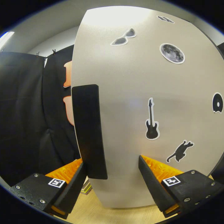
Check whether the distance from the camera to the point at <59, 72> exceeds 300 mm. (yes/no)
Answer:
yes
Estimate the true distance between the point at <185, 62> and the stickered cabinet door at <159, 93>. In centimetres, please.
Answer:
8 cm
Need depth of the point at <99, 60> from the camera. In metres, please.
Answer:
0.13 m
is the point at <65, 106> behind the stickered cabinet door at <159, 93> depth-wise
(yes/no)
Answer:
yes
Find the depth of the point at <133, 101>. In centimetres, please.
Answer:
13 cm
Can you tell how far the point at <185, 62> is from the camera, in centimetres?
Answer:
11 cm
